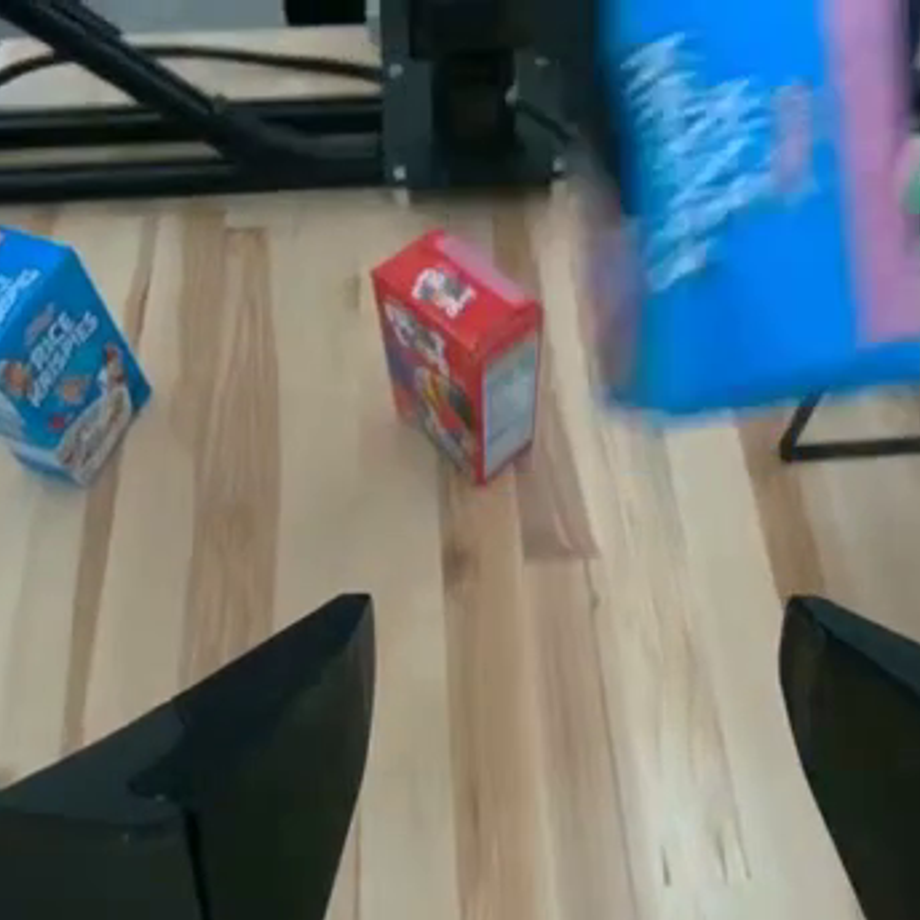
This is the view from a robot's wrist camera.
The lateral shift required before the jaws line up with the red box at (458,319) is 31mm left.
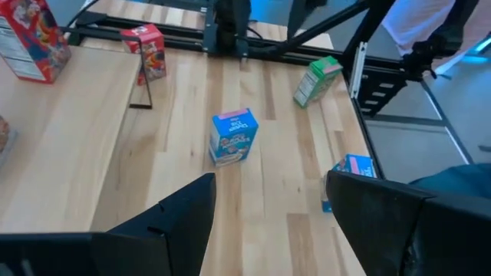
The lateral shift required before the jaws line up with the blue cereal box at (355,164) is 178mm right.
